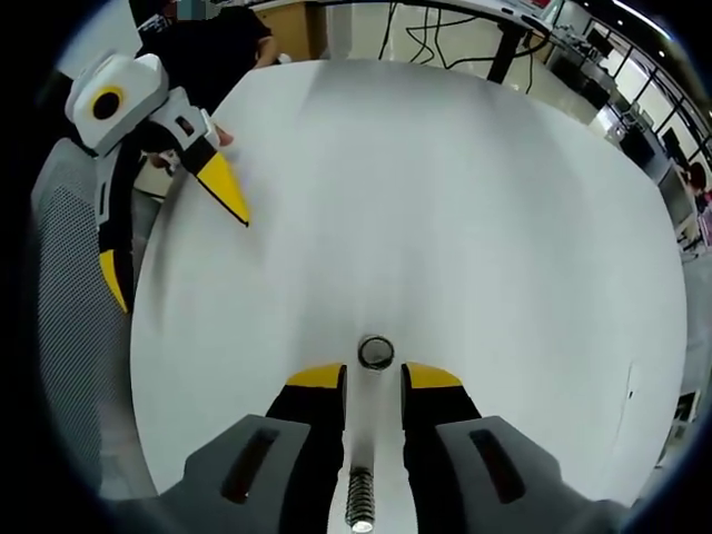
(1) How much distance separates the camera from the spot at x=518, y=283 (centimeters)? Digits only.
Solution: 15.2
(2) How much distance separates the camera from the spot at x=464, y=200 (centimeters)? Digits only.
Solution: 17.4
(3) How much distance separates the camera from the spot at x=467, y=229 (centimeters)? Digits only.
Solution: 16.6
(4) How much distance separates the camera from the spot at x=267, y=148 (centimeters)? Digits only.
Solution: 19.2
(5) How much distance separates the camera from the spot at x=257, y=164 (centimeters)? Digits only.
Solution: 18.6
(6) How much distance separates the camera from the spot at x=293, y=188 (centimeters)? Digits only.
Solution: 17.6
